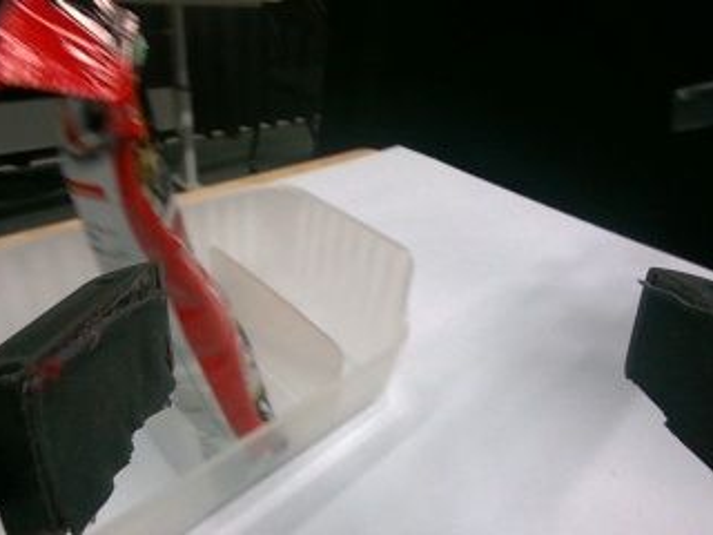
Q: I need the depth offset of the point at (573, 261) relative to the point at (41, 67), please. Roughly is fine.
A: 37 cm.
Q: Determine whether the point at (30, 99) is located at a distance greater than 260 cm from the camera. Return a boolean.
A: False
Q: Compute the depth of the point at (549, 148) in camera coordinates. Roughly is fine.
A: 112 cm.
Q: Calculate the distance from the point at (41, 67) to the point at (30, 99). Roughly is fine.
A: 173 cm.
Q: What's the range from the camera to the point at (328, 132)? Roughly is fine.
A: 161 cm.
